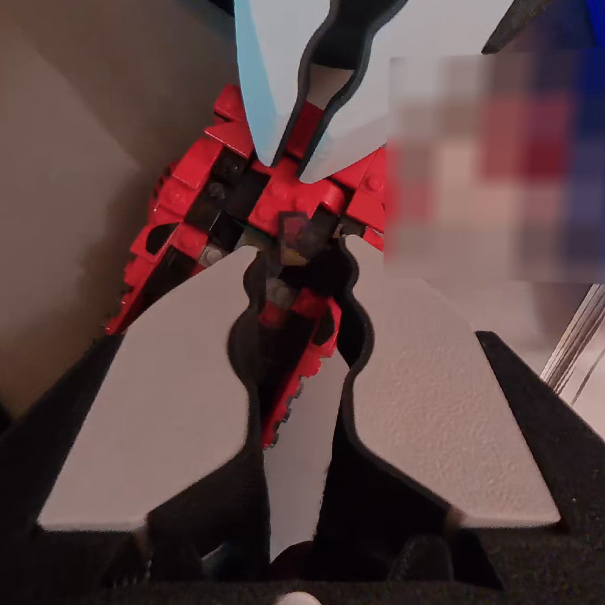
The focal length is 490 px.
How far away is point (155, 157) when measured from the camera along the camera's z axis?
6.57 inches

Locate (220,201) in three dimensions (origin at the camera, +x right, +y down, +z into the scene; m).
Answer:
(-0.024, -0.030, 0.143)

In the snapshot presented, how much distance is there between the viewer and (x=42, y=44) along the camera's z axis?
165 mm

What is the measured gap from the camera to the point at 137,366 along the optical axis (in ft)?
0.287

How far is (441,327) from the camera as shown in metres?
0.096

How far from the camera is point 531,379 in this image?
8.5cm

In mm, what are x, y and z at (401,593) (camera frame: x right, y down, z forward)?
(10, 31, 53)

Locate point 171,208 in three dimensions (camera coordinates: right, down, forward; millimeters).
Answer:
(-37, -27, 139)

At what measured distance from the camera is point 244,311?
0.328 feet

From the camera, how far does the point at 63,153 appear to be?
162 millimetres

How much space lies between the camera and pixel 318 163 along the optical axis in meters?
0.133

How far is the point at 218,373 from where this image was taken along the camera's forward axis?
8.6cm
